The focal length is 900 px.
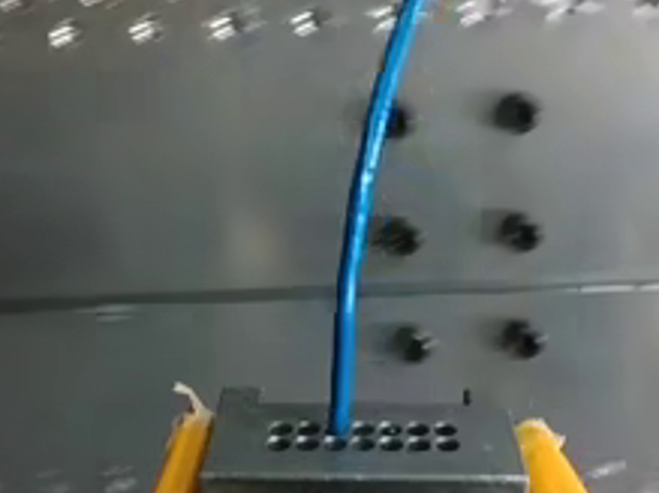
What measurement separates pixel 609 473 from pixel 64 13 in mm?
187

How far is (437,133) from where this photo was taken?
22.7 centimetres

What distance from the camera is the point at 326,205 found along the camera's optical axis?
23.4cm

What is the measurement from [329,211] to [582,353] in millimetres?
77

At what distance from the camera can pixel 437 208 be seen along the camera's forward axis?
23.2 cm

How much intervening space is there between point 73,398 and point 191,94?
0.092 metres

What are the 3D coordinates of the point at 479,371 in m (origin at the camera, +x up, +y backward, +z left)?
(-0.034, -0.242, -0.041)

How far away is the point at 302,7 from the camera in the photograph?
0.223 m

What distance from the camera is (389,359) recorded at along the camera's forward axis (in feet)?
0.799

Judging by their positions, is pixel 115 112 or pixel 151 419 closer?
pixel 115 112

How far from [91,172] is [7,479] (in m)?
0.096

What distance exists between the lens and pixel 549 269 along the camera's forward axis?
234 millimetres

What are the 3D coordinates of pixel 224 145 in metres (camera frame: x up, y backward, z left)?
(0.025, -0.232, 0.027)

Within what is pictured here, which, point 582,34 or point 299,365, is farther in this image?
point 299,365

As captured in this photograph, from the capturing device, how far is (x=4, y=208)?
9.50 inches

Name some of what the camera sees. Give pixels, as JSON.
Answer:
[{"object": "grey connector", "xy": [359, 449]}, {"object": "blue cable", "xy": [359, 229]}]

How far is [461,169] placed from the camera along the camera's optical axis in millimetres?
229
